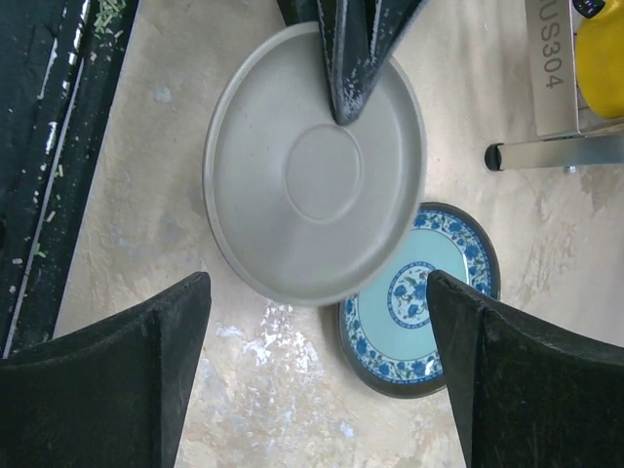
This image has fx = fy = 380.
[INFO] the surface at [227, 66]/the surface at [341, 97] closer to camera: The surface at [341, 97].
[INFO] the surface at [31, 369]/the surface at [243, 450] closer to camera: The surface at [31, 369].
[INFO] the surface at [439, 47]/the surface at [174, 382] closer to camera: The surface at [174, 382].
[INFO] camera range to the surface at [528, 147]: 28.9 cm.
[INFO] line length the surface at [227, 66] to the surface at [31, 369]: 21.1 cm.
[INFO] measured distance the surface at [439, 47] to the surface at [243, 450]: 32.8 cm.
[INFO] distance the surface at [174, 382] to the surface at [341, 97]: 14.4 cm.
